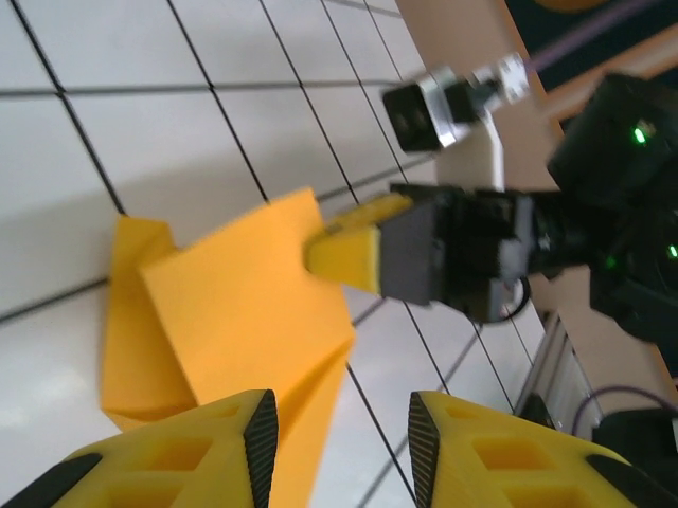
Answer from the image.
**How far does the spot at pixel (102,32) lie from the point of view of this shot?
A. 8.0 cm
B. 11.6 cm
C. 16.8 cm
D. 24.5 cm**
D

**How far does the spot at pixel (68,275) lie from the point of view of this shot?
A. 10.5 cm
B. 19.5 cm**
B

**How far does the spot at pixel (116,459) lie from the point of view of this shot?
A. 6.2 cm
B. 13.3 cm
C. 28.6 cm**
A

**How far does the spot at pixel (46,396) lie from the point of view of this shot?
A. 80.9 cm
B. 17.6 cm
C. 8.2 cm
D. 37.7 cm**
B

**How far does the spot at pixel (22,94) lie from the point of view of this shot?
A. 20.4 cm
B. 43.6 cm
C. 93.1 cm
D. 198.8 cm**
A

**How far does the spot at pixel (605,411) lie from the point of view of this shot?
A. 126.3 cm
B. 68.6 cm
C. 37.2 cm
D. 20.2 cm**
B

